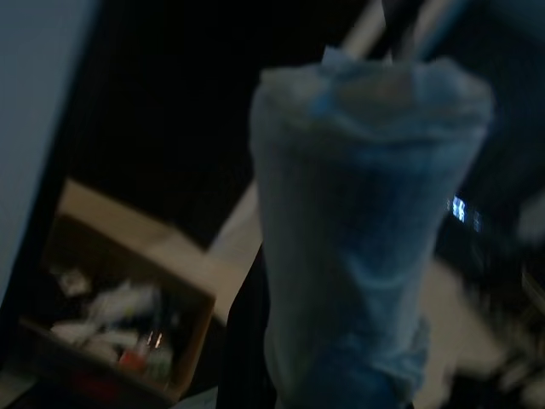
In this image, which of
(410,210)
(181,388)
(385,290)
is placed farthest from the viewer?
(181,388)

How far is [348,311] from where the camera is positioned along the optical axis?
0.068 metres

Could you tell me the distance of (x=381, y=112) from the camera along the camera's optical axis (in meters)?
0.093

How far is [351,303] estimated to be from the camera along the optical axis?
6.7 centimetres

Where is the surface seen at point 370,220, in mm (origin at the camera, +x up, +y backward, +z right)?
(-4, -96, 26)

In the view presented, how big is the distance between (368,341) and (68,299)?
0.930 m

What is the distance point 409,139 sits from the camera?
8.8 cm

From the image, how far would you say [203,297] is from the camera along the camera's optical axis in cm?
88.0

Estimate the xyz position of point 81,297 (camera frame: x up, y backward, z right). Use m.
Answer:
(-0.230, -0.856, -0.475)

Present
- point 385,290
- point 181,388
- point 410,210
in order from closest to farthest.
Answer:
point 385,290 → point 410,210 → point 181,388

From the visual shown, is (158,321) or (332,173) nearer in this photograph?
(332,173)

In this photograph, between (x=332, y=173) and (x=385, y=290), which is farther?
(x=332, y=173)

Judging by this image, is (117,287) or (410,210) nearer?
(410,210)

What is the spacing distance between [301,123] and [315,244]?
0.035 meters

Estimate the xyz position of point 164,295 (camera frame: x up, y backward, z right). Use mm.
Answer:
(-231, -886, -278)

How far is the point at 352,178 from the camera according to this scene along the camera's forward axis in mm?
92

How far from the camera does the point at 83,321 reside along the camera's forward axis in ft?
2.521

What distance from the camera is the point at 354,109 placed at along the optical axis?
97mm

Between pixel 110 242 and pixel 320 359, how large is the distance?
88.2 cm

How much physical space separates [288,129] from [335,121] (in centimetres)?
1.4

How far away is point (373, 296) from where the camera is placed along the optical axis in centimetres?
6.6

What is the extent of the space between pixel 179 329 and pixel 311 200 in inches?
34.53

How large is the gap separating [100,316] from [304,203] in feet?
2.698
